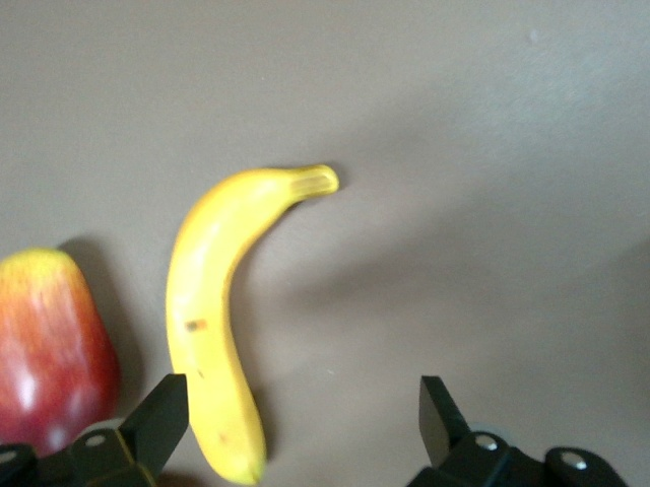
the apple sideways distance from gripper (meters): left 0.130
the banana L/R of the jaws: left
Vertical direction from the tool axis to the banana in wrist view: up
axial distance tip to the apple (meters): 0.038
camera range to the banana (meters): 0.207
